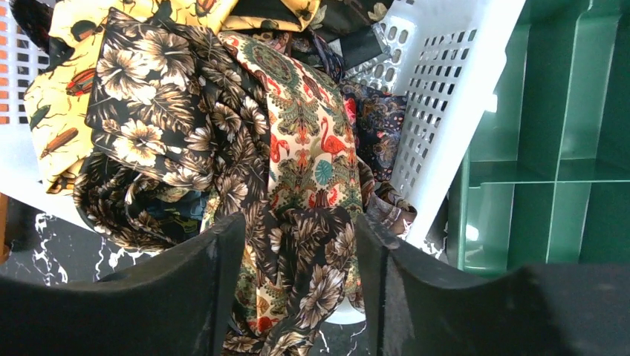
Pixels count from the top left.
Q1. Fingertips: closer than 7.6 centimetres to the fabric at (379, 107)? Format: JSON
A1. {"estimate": false}

